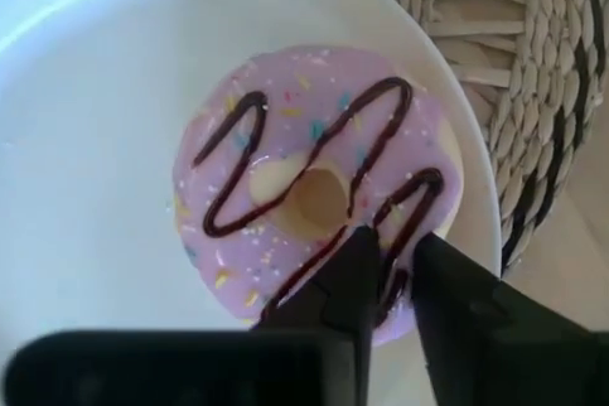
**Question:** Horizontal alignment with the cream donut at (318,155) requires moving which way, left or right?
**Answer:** left

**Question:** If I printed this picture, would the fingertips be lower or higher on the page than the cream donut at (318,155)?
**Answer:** lower

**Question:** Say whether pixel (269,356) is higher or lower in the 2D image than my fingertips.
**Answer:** lower

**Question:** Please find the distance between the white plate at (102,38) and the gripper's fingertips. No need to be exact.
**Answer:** 12 cm

